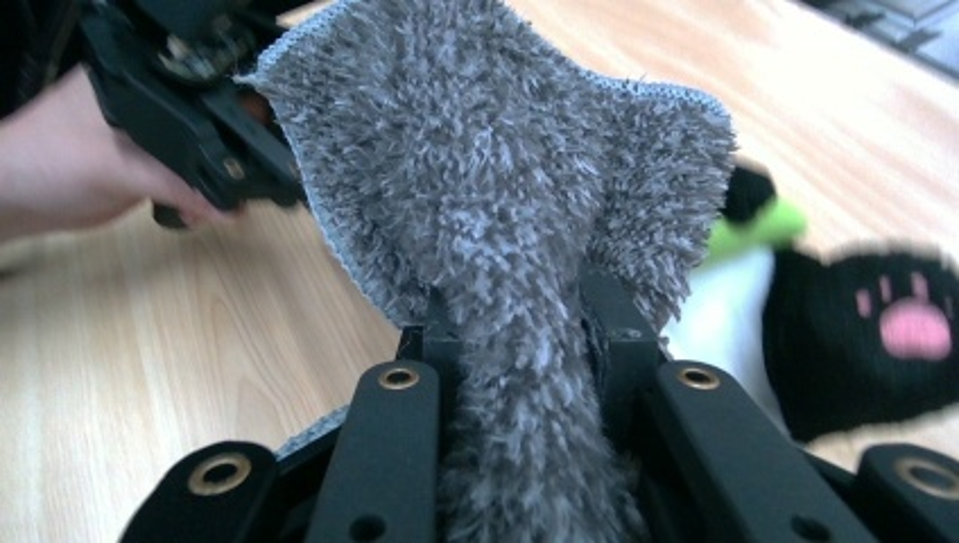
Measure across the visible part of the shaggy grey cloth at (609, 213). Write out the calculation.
Actual span ≈ 8.4 cm
Edge pixels: (386, 312), (731, 159)
Apparent span = √((731 − 386)² + (312 − 159)²) = 377 px
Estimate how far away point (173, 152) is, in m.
0.178
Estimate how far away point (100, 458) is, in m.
0.241
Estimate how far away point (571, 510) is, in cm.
6.6
